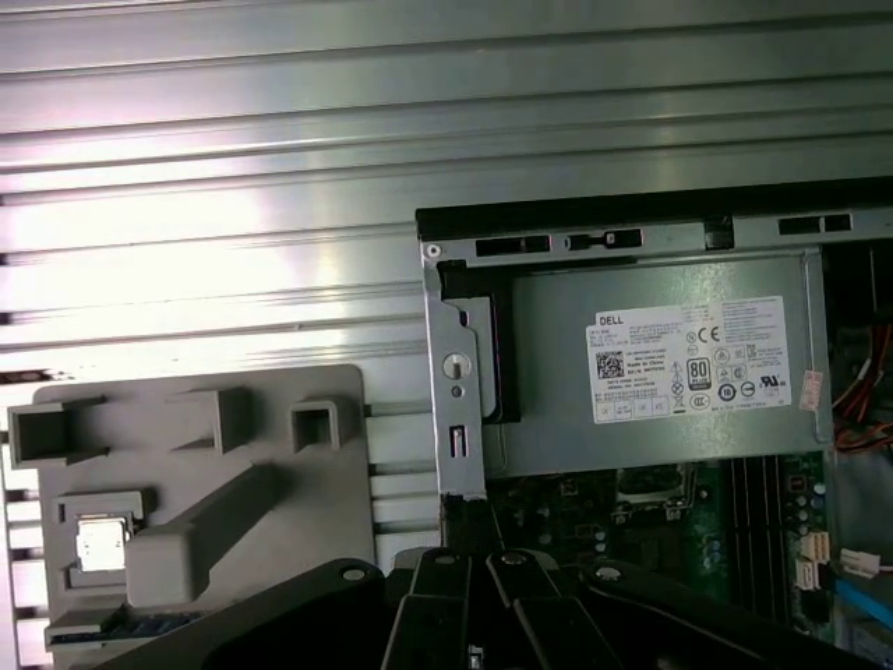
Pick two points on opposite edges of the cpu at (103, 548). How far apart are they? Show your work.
Actual span ≈ 3.5 cm
Opposite edges: (103, 517), (103, 571)
Span in the image = 571 - 517 = 54 px
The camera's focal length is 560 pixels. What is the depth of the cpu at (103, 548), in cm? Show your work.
Distance from the camera = focal length · actual span / span in the image = 560 · 3.5 / 54 = 36.3 cm
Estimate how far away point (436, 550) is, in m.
0.12
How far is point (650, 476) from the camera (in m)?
0.35
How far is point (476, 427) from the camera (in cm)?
19.7
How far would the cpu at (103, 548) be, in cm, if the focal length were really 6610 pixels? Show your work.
Distance from the camera = focal length · actual span / span in the image = 6610 · 3.5 / 54 = 428.4 cm
